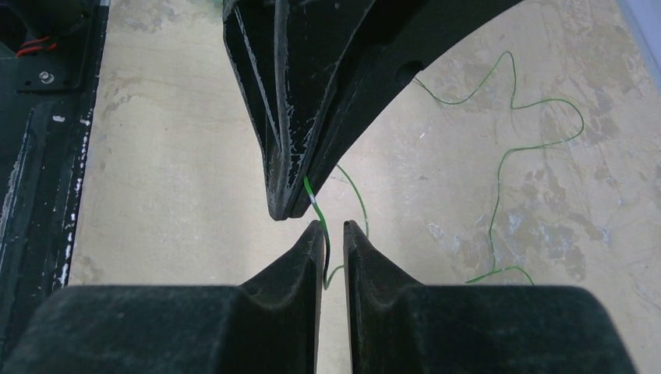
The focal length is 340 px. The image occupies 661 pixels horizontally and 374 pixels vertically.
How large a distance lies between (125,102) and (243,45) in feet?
1.141

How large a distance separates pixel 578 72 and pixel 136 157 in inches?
21.83

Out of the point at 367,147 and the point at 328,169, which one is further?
the point at 367,147

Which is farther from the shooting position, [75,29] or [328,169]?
[75,29]

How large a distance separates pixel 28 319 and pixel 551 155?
1.869ft

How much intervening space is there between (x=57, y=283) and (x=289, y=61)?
0.373 m

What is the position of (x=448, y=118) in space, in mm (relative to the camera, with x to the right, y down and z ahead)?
(134, -89, 406)

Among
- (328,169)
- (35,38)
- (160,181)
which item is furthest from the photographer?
(35,38)

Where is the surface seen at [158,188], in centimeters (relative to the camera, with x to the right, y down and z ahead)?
(-19.1, -0.5, 36.0)

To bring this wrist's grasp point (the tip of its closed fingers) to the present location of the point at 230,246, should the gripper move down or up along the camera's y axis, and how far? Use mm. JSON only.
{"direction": "down", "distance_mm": 40}

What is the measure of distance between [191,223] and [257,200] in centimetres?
7.1

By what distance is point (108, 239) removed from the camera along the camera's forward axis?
340 mm

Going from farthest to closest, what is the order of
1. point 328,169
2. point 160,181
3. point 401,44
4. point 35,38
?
point 35,38 > point 160,181 > point 328,169 > point 401,44

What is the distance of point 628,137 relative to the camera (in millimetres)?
410

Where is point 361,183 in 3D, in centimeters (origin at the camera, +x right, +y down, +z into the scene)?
(2.7, -1.0, 37.4)

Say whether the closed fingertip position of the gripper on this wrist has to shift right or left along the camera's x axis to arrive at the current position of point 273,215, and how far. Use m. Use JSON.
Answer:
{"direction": "left", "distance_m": 0.024}

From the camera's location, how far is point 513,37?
17.77 inches

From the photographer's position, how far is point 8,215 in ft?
1.102

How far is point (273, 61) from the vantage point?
111 mm

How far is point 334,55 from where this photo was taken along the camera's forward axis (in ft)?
0.275

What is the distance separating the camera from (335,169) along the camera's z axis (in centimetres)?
37.7

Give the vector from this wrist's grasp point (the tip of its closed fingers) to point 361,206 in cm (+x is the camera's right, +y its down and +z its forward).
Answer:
(2.8, -0.1, 21.5)

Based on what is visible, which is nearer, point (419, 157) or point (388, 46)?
point (388, 46)

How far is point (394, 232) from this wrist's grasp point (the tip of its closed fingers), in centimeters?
21.9

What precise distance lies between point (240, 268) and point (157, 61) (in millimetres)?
277

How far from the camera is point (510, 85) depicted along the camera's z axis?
1.397 ft

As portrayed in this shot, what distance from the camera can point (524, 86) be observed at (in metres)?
0.427
